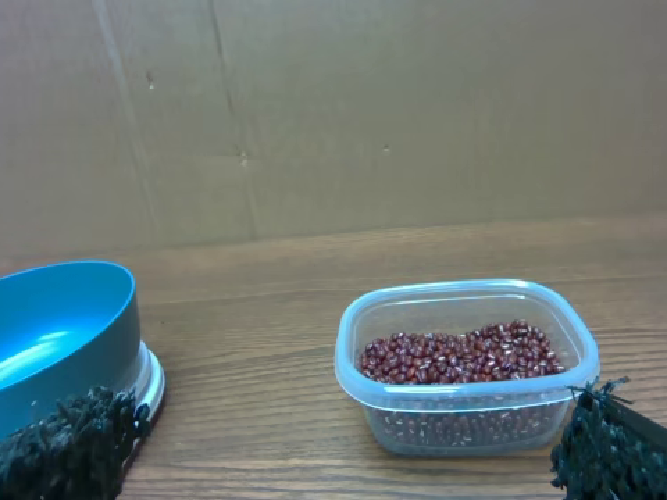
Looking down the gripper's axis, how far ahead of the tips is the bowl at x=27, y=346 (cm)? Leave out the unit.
22.9
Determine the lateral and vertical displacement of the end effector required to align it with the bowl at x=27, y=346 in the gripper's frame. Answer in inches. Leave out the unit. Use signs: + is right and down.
(-10.7, 6.2)
